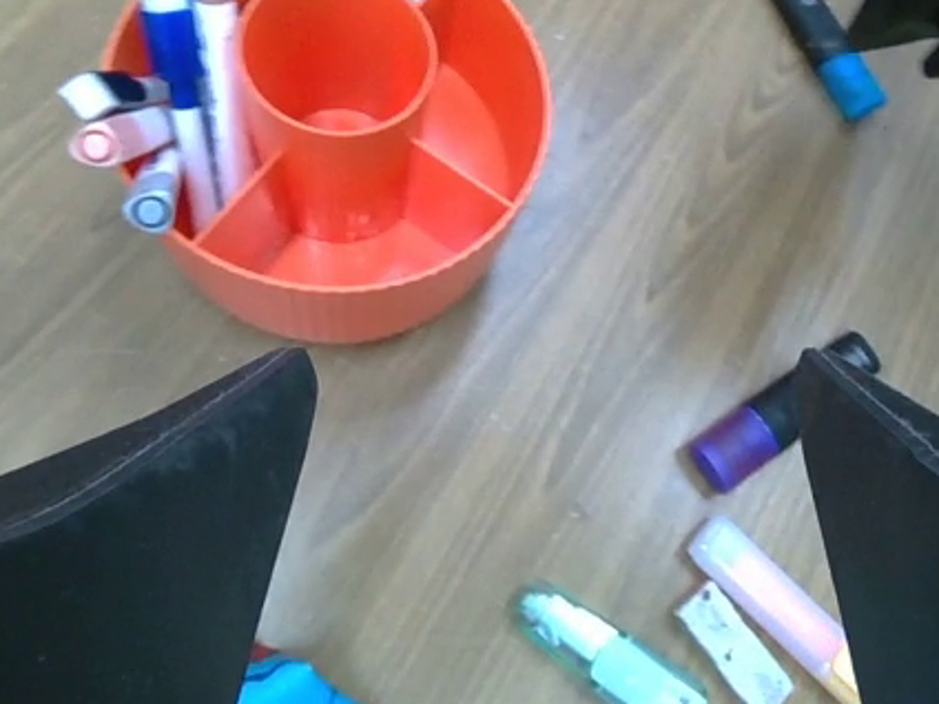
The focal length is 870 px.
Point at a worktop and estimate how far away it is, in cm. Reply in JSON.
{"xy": [605, 251], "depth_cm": 40.9}
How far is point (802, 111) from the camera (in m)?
0.467
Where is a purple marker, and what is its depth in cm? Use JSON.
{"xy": [760, 423], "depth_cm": 38.1}
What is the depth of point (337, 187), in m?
0.306
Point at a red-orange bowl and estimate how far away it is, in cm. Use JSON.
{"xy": [351, 299], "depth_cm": 28.5}
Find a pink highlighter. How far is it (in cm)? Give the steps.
Location: (769, 594)
Opposite edges: (771, 638), (810, 599)
Apparent size = sqrt((810 - 771)**2 + (638 - 599)**2) = 55 px
True size ~ 2.3 cm
Distance = focal length * true size / apparent size = 870 * 2.3 / 55 = 36.4 cm
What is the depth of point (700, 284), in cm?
41.6
